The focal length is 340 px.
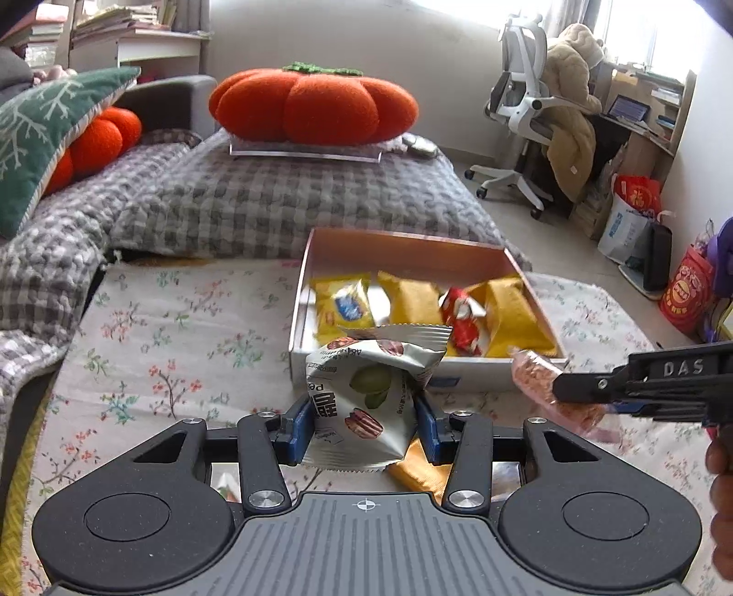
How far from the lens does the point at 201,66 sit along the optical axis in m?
1.516

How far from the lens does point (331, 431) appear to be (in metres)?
0.124

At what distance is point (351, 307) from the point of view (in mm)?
325

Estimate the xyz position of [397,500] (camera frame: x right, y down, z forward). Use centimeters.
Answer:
(0.6, 3.7, 6.3)

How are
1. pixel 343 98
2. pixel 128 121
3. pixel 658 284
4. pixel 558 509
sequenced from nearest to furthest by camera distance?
1. pixel 558 509
2. pixel 343 98
3. pixel 128 121
4. pixel 658 284

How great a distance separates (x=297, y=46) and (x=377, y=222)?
1.972m

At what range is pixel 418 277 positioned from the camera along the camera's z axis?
421mm

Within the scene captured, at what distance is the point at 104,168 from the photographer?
447mm

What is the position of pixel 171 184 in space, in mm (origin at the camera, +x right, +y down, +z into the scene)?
(-269, -182, 387)

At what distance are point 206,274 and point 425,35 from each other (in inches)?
88.07

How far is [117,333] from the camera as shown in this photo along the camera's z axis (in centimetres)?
28.0

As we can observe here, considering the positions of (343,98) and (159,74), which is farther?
(159,74)

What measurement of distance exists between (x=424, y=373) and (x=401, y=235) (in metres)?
0.307

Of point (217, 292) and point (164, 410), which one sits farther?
point (217, 292)

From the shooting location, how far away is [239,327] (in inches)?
12.63

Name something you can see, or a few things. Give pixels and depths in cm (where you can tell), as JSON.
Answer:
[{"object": "open box", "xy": [472, 378], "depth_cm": 28.6}, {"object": "white nut packet", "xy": [367, 404], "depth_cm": 12.4}, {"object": "grey checked cushion", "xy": [284, 202], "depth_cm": 40.2}, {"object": "orange pumpkin pillow", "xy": [314, 106], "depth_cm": 41.1}, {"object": "office chair", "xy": [527, 124], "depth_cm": 133.0}, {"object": "bar", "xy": [534, 376]}]

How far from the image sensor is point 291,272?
0.399 m

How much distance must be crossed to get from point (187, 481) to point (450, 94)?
2.506 metres
